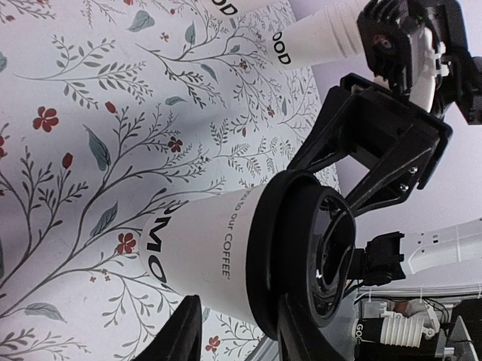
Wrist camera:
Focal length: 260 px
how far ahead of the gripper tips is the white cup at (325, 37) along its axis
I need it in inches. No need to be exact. Close to 11 inches.
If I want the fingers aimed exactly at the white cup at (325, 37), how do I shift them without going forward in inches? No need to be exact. Move 5 inches right and 5 inches up.
